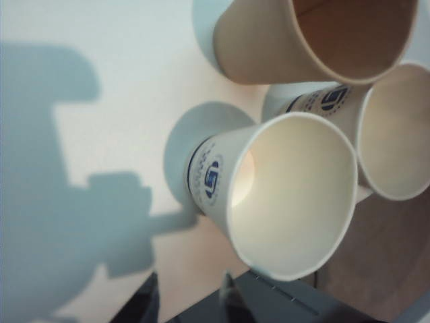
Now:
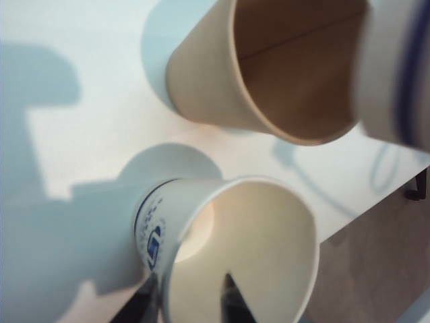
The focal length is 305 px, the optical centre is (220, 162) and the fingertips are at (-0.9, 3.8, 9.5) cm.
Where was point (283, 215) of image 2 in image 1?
[323, 157]
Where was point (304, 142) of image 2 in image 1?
[352, 81]
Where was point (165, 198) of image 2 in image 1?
[217, 142]
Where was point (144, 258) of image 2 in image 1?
[201, 193]
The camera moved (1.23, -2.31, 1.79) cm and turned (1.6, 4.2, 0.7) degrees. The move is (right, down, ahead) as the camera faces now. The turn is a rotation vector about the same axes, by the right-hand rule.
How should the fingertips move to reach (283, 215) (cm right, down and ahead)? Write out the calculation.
Match in image 1: (323, 157)
Lens distortion: small
With the camera's turn undone = (323, 157) rotated by (-1.6, -4.2, -0.7) degrees = (299, 164)
Disparity in y = 164 - 215 = -51 px
Pixels from centre = 164 - 162 = 2 px
Depth = (focal length * move down - pixels from centre * move ahead) / disparity = (305 * (-2.31) - 2 * 1.79) / (-51) = (-704.55 - 3.58) / (-51) = -708.13 / (-51) = 13.9 cm
Right of the camera = (x - centre x) * depth / focal length = (283 - 220) * 13.9 / 305 = 2.9 cm
Down from the camera = (y - centre y) * depth / focal length = (215 - 162) * 13.9 / 305 = 2.4 cm
Offset = (right, down, depth) - fingertips = (2.9, 2.4, 13.9) - (-0.9, 3.8, 9.5) = (3.8, -1.4, 4.4) cm
Between the fingers? no
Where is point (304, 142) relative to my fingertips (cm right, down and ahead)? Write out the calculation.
Match in image 1: (352, 81)
Lens distortion: small
With the camera's turn undone = (352, 81) rotated by (-1.6, -4.2, -0.7) degrees = (325, 91)
Disparity in y = 91 - 142 = -51 px
Pixels from centre = 91 - 162 = -71 px
Depth = (focal length * move down - pixels from centre * move ahead) / disparity = (305 * (-2.31) - (-71) * 1.79) / (-51) = (-704.55 - (-127.09)) / (-51) = -577.46 / (-51) = 11.3 cm
Right of the camera = (x - centre x) * depth / focal length = (304 - 220) * 11.3 / 305 = 3.1 cm
Down from the camera = (y - centre y) * depth / focal length = (142 - 162) * 11.3 / 305 = -0.7 cm
Offset = (right, down, depth) - fingertips = (3.1, -0.7, 11.3) - (-0.9, 3.8, 9.5) = (4.0, -4.5, 1.8) cm
Between the fingers? no
